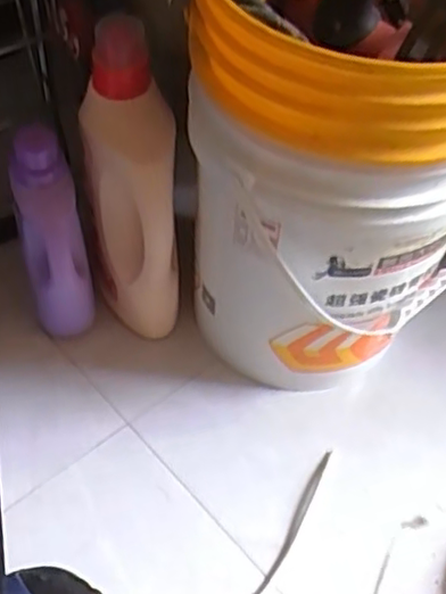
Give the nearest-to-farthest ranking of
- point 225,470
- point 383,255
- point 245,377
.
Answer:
1. point 383,255
2. point 225,470
3. point 245,377

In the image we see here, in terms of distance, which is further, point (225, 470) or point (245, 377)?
point (245, 377)

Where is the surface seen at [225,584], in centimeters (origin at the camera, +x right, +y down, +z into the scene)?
(0.2, 30.7, 73.8)

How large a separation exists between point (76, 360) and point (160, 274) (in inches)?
6.75

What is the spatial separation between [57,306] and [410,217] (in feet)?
1.43

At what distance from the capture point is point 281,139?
0.60 meters

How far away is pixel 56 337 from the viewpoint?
0.91 metres

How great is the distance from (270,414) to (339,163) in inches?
14.86

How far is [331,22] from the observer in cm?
67.2

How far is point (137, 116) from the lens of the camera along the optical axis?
2.392 ft

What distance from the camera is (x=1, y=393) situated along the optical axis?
0.84 metres

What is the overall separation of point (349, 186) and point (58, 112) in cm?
48.5

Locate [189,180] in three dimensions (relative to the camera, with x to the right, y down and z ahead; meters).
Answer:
(-0.053, -0.163, 1.037)

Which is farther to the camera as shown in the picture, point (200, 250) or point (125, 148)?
point (200, 250)

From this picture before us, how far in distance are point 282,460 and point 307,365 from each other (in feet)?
0.37

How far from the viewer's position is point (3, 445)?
2.619 feet

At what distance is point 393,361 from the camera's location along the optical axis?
949 millimetres

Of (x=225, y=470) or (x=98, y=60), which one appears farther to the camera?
(x=225, y=470)

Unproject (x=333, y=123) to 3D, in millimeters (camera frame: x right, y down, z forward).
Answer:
(78, -126, 559)

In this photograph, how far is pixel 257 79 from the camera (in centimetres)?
57.4

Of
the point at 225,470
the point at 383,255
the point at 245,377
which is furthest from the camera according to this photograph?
the point at 245,377

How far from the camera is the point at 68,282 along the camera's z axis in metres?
0.84

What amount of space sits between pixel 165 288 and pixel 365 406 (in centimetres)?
28.9
